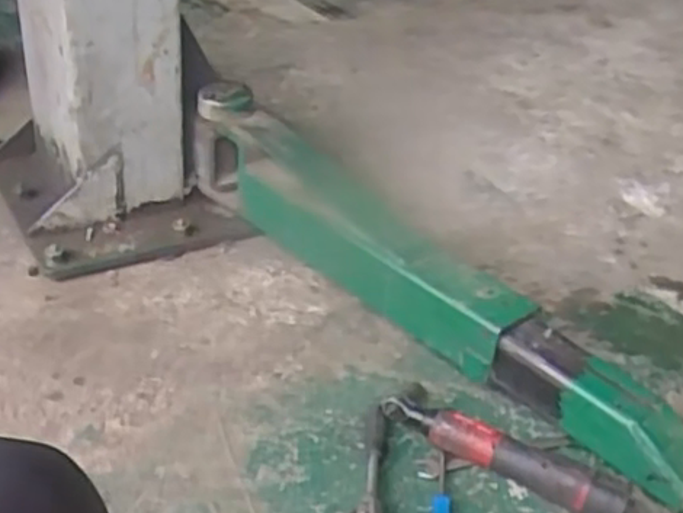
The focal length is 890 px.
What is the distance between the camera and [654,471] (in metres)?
0.949

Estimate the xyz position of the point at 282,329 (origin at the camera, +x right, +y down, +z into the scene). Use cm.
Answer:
(-8.1, 10.0, 121.3)

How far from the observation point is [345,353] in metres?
1.177

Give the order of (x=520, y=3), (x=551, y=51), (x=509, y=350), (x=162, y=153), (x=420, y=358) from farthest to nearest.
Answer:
(x=520, y=3), (x=551, y=51), (x=162, y=153), (x=420, y=358), (x=509, y=350)

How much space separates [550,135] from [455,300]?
0.844m

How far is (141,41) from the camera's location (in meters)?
1.225

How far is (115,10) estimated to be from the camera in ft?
3.816

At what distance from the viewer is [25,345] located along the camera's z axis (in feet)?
3.834

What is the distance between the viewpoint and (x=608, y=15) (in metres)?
2.614

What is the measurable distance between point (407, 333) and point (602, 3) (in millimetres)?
1834

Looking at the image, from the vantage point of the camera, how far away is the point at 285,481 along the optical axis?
98.6 centimetres

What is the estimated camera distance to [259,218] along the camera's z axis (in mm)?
1337

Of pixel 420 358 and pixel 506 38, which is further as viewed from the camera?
pixel 506 38

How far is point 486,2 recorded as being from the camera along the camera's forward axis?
2.310m

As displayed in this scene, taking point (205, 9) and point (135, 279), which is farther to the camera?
point (205, 9)

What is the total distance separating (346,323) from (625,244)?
1.770 ft

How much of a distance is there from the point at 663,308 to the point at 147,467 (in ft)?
2.568

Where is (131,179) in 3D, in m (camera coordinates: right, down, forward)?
(-0.312, -0.114, 1.305)

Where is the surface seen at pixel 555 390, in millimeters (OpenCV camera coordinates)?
(245, 154, 1026)

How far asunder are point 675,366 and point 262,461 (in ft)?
1.892

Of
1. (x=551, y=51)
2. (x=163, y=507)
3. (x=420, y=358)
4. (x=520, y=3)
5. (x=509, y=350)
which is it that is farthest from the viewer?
(x=520, y=3)

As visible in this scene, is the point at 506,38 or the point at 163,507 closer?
the point at 163,507

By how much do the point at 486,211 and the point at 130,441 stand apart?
75.1cm
